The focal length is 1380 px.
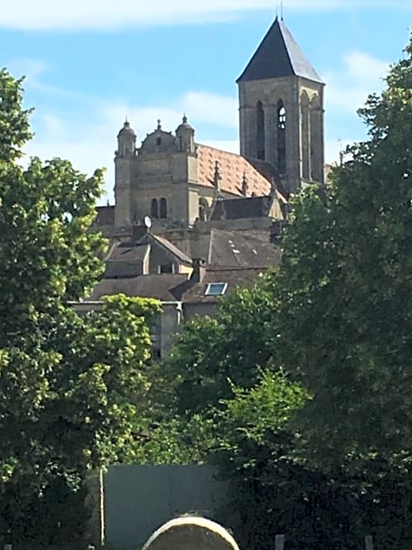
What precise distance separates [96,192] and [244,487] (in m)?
10.6

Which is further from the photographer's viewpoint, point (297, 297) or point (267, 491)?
point (267, 491)

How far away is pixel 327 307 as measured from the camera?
2844 centimetres

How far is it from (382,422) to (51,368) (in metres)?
6.64

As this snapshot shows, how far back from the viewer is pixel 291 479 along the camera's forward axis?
35.9m

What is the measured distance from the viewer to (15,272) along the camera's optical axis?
2731 cm

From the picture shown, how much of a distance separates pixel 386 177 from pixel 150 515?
522 inches

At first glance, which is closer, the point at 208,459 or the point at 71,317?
the point at 71,317

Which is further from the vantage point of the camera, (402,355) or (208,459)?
(208,459)

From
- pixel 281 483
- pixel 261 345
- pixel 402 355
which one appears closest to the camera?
pixel 402 355

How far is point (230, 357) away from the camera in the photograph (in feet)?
187

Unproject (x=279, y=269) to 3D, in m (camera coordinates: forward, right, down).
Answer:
(30.13, 1.60, -0.12)

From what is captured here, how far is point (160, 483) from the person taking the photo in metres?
37.4

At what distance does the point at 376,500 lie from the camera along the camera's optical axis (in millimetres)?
35962

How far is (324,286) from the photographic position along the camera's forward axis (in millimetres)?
28824

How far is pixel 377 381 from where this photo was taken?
2660cm

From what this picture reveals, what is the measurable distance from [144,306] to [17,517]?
39.9m

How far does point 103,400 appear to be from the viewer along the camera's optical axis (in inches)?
1076

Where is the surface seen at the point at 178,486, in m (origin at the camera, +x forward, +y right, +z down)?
(37.35, -0.74, 5.73)

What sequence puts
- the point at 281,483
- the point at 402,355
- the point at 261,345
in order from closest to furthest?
the point at 402,355, the point at 281,483, the point at 261,345

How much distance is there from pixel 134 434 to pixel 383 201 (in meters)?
17.7

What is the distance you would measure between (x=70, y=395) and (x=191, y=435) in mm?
17349

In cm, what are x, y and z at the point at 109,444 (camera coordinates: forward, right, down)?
(2837, -198, 349)
